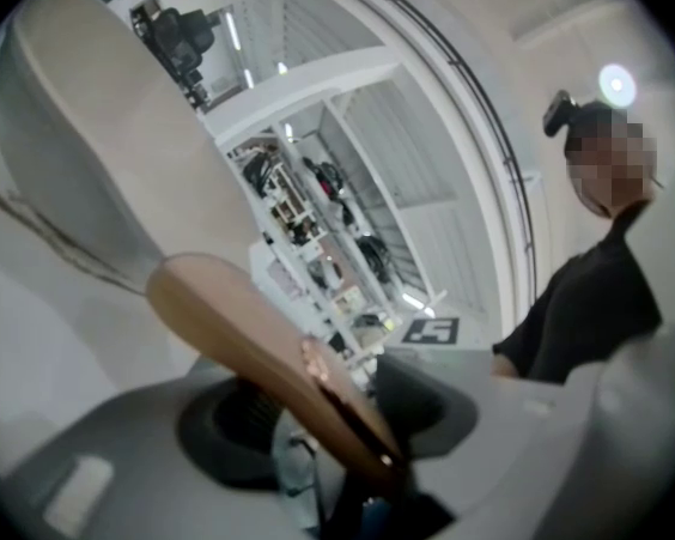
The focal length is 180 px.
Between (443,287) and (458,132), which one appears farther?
(443,287)

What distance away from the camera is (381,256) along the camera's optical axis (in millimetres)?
1353

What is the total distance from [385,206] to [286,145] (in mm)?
843

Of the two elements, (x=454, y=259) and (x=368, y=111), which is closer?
(x=368, y=111)

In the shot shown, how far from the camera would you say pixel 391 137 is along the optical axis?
6.618 feet

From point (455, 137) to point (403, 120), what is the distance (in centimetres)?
83.2

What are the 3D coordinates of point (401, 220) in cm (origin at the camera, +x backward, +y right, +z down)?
(-130.7, 48.8, -37.1)

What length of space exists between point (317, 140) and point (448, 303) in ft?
11.23

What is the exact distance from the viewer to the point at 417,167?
2.03 meters

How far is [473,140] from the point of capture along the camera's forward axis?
1.21 metres

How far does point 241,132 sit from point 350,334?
5.677ft

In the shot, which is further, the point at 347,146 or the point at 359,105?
the point at 359,105

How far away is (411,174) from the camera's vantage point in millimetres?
2203

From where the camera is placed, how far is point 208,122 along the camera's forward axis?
2.535 feet

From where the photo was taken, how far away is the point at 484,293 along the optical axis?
2233 millimetres

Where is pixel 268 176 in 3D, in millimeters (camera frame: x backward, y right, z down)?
(-1465, -622, -856)

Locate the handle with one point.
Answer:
(256,332)

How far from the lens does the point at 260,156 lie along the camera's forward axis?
52.26 inches
